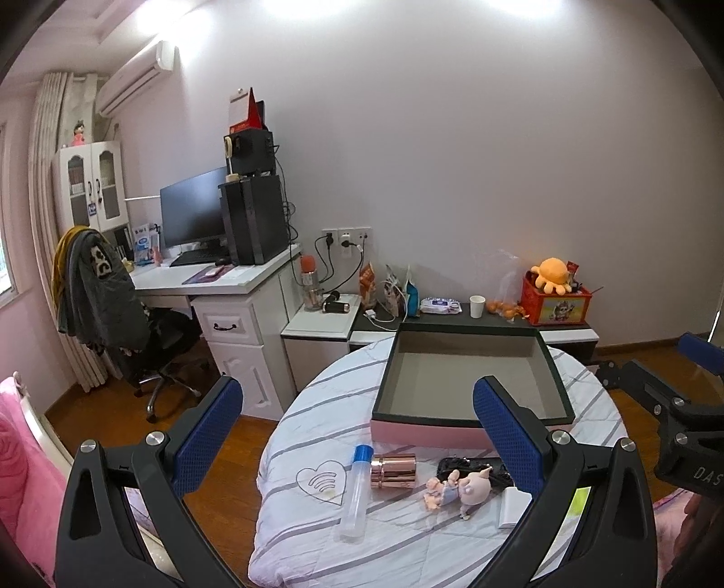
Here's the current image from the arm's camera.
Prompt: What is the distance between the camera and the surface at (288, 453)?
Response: around 33.5 cm

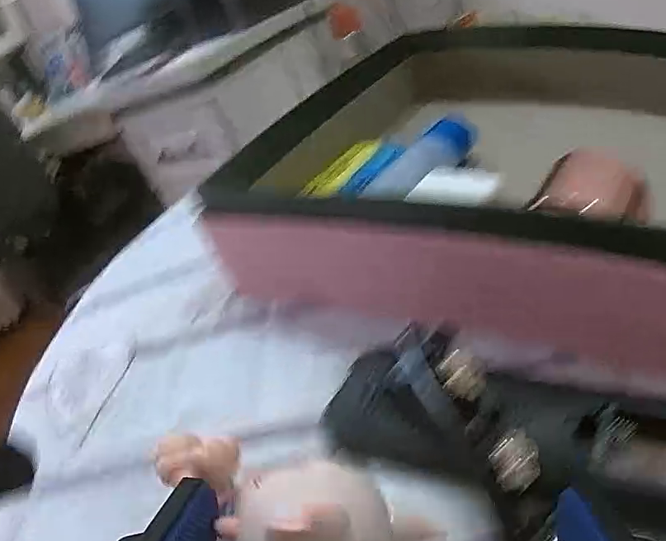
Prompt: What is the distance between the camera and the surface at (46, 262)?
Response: around 125.9 cm

